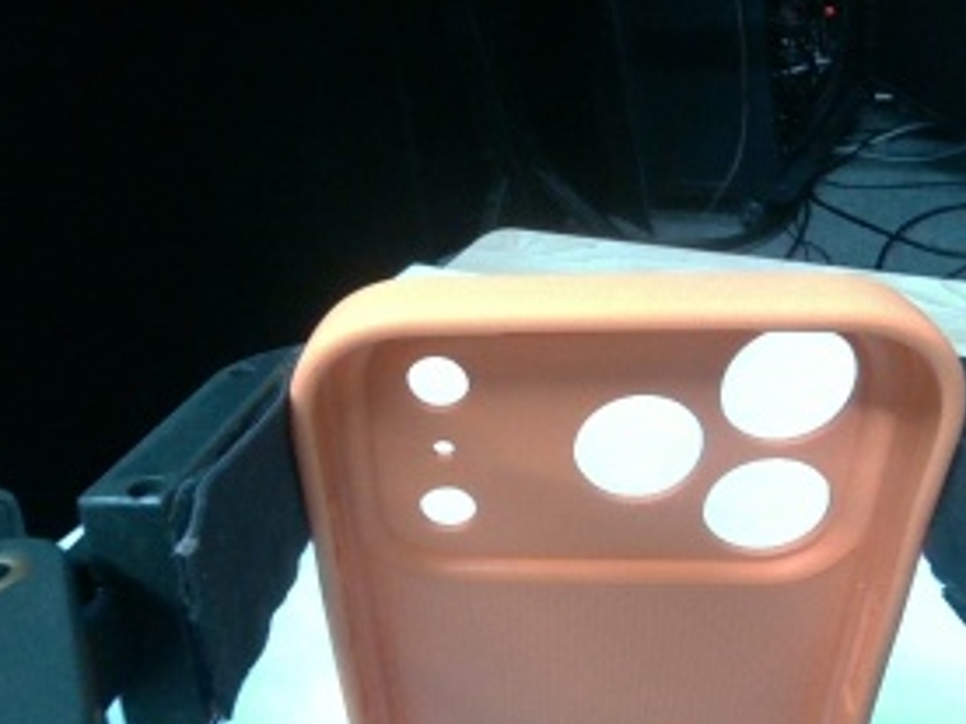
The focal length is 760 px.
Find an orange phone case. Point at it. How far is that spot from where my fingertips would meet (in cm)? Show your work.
Where the fingertips would meet: pixel (590, 395), depth: about 11.2 cm
Orange phone case: pixel (617, 550), depth: about 9.8 cm
Ahead = object depth - fingertip depth = 9.8 - 11.2 = -1.4 cm
Right of the fingertips: about 0.2 cm
Down from the fingertips: about 1.9 cm
Total distance = sqrt(ahead^2 + right^2 + down^2) = sqrt((-1.4)^2 + 0.2^2 + 1.9^2) = 2.4 cm
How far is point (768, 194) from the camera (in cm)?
165.3
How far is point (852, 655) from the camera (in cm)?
9.8
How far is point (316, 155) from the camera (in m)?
1.30
